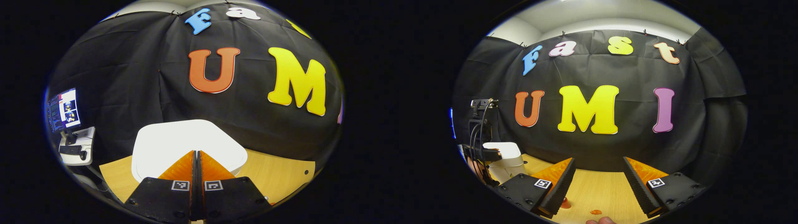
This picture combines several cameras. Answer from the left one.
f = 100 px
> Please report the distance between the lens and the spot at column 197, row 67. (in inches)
20.6 in
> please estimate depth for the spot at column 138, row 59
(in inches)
20.3 in
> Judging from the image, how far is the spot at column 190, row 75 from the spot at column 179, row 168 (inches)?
23.3 in
